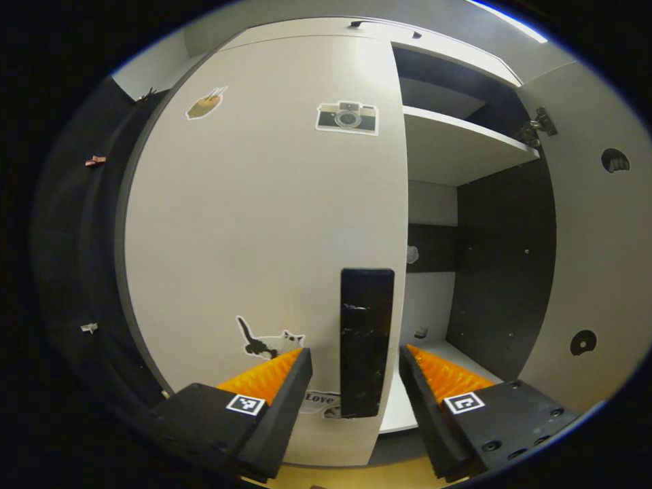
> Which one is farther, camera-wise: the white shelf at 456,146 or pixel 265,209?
white shelf at 456,146
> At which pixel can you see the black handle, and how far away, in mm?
365,339, 108 mm
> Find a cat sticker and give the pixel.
267,341
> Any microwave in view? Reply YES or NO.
NO
